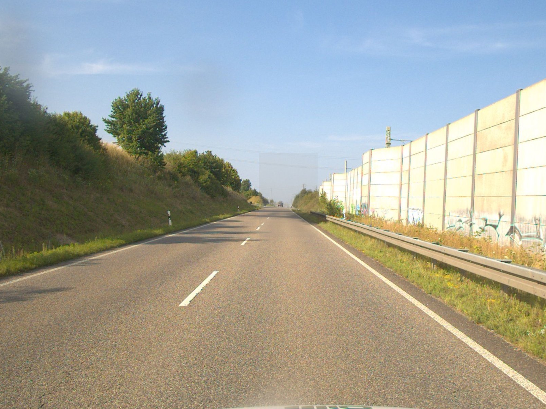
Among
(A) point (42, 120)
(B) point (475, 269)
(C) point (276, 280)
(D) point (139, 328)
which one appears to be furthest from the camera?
(A) point (42, 120)

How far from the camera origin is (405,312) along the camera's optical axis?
8033 mm

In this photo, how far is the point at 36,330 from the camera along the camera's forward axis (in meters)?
6.86

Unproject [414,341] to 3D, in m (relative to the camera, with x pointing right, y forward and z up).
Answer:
(1.64, 6.33, -1.51)

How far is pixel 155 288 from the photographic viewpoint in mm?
10111

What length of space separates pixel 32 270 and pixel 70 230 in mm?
11617

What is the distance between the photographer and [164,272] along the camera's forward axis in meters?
12.6

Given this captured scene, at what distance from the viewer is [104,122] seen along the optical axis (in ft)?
186

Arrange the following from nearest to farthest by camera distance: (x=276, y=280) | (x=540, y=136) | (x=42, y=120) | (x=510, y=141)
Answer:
(x=276, y=280), (x=540, y=136), (x=510, y=141), (x=42, y=120)

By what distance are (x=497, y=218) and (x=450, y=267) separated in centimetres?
1266

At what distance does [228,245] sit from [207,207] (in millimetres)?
53729

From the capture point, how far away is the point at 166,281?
36.5ft

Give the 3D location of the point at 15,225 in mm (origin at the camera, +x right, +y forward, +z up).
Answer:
(-8993, 19688, -701)

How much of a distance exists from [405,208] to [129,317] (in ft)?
122

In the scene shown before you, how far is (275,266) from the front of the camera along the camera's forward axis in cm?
1411

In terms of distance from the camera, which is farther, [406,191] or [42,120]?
[406,191]

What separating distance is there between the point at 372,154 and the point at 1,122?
31.7 m

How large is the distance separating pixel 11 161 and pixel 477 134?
72.7ft

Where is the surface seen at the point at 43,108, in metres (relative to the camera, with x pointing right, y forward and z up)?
(-13.53, 33.12, 5.43)

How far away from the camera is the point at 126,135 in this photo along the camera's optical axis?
176ft

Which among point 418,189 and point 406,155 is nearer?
point 418,189

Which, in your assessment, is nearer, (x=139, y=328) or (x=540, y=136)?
(x=139, y=328)

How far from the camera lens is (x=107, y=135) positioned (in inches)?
2281
